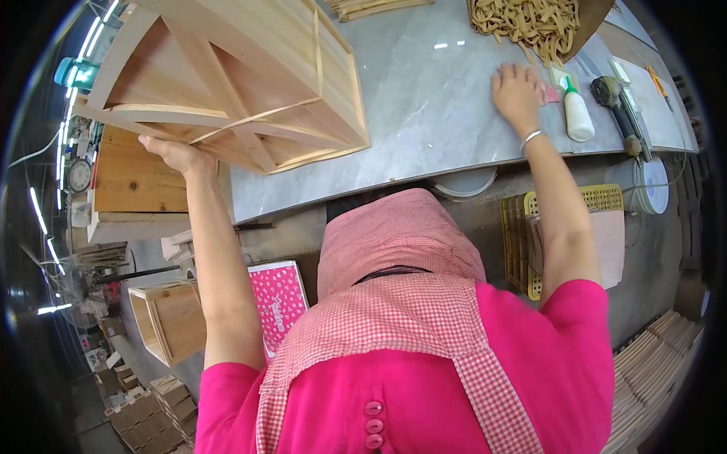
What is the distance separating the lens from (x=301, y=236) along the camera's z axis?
123.2 cm

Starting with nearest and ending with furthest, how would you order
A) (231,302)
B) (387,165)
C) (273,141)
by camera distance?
(231,302), (273,141), (387,165)

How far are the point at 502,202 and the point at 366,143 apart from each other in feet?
2.696

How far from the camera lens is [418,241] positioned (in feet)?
1.656

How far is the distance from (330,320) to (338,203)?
0.448 metres

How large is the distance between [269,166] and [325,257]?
0.262 m

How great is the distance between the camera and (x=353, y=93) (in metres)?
0.400

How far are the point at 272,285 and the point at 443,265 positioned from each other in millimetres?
660

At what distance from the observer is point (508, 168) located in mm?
878

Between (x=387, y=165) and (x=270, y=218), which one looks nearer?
(x=387, y=165)

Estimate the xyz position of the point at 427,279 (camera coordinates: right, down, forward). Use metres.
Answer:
(0.071, 0.058, 0.250)

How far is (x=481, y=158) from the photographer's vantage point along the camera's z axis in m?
0.377

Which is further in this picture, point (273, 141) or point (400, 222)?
point (400, 222)

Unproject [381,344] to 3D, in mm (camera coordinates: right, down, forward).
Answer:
(15, 93, 169)

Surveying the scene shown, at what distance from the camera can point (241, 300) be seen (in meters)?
0.281

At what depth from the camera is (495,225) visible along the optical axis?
3.233ft

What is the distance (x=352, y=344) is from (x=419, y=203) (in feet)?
1.394

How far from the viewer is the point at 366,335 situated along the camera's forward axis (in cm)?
18.3

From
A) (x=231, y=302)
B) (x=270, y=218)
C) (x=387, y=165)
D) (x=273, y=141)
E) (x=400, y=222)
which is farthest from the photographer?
(x=270, y=218)

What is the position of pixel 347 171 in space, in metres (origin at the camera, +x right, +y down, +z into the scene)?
(-0.031, -0.109, 0.446)

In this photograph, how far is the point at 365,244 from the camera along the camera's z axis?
0.544 metres

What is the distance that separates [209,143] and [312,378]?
0.362 meters
